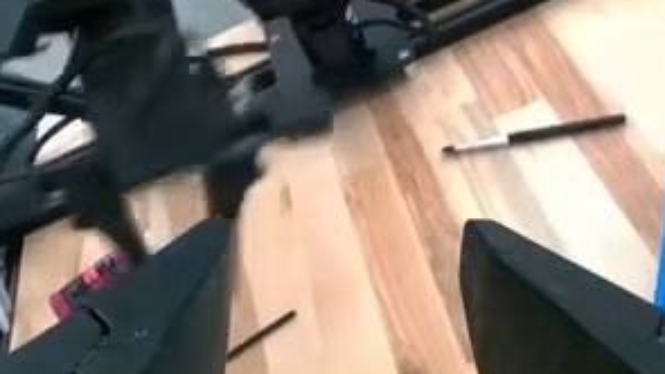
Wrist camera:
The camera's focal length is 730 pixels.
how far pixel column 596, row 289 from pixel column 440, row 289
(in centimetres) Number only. 43.6
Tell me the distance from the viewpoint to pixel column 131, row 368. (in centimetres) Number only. 6.3
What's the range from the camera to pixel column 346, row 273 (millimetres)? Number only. 550
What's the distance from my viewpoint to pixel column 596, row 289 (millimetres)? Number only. 84
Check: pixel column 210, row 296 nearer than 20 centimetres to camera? yep
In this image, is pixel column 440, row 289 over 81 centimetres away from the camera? nope
